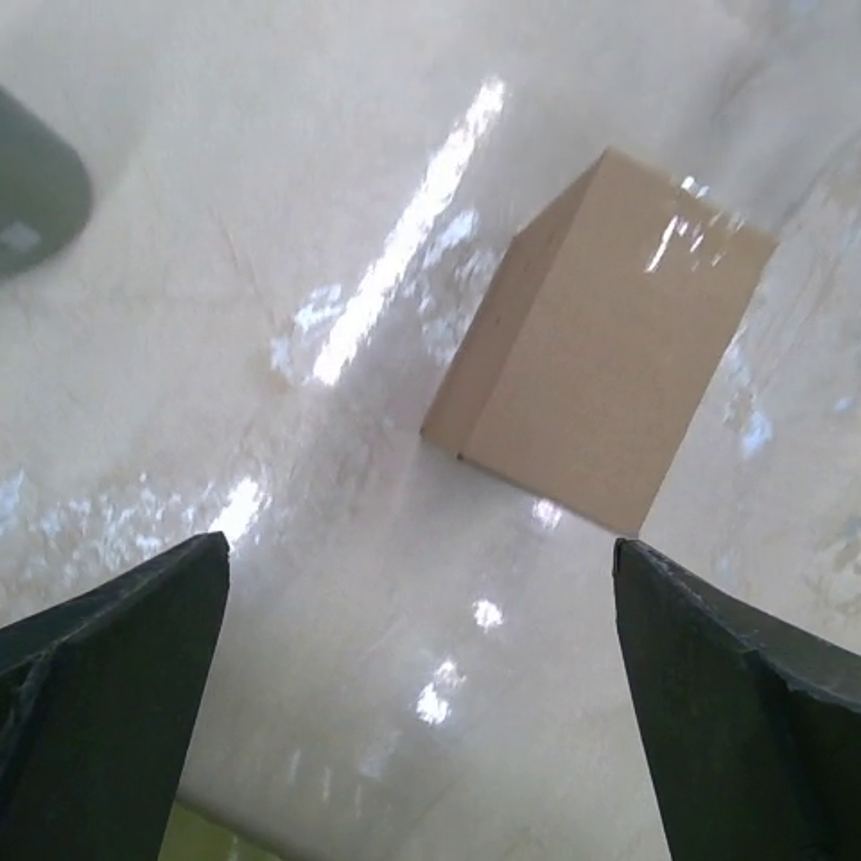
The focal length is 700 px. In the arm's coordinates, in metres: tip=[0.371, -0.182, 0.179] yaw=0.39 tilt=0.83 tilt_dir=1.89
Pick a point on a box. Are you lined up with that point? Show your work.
Box: pixel (607, 321)
Going straight down, the gripper lands at: (402, 487)
Offset right in the image ≈ 0.056 m
Offset up in the image ≈ 0.058 m
Image right, in the arm's axes = (cos(yaw), sin(yaw)) = (cos(0.39), sin(0.39)) = (0.925, 0.380)
Image up, in the arm's axes = (-sin(yaw), cos(yaw)) = (-0.380, 0.925)
Move = offset right × image right + offset up × image up = 0.056 × (0.925, 0.380) + 0.058 × (-0.380, 0.925) = (0.030, 0.075) m
Target = tip + move = (0.371, -0.182) + (0.030, 0.075) = (0.401, -0.107) m
Length of the move = √(0.030² + 0.075²) = 0.081 m
Lined up (within 0.02 m)? 0.081 ≥ 0.02, so no
